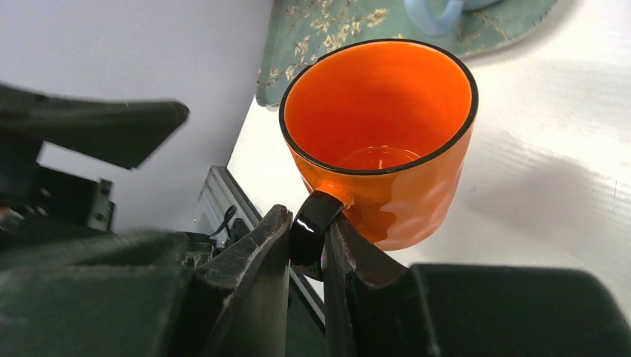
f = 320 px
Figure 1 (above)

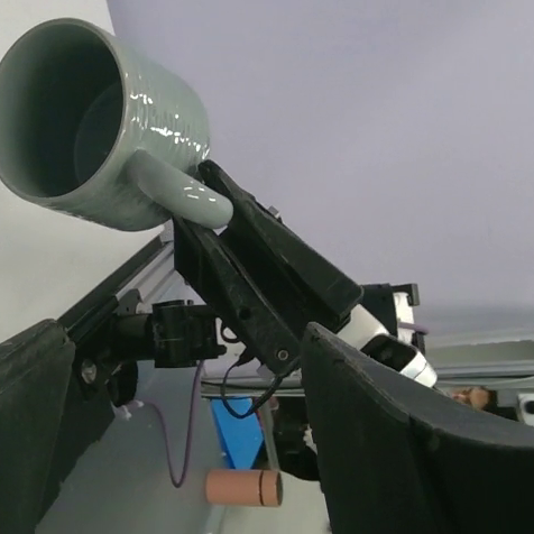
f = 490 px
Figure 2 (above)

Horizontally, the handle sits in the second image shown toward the left.
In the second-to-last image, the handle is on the right.
